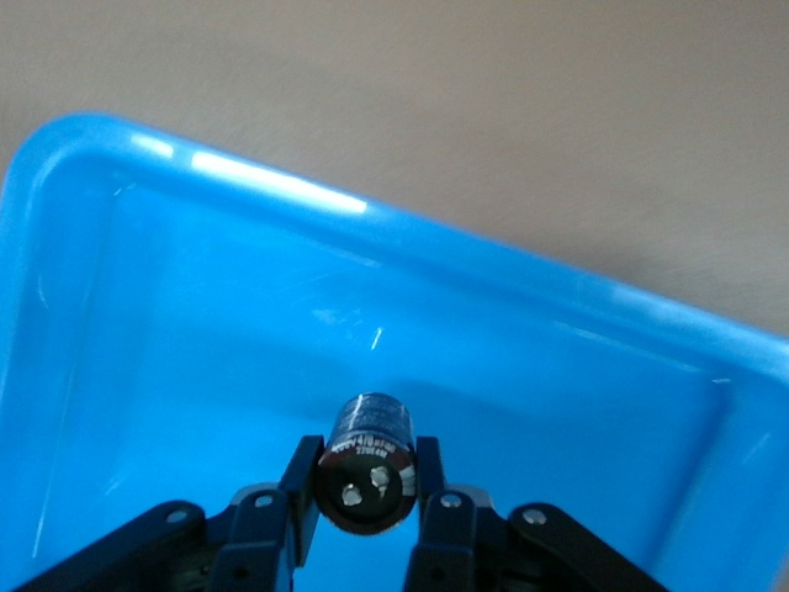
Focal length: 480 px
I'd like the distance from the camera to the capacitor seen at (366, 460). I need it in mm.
134 millimetres

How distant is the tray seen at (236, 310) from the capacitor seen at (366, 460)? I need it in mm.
108 millimetres

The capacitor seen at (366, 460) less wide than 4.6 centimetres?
yes

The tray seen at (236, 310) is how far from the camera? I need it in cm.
21.1 centimetres

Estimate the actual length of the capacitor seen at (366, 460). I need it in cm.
4.7 centimetres

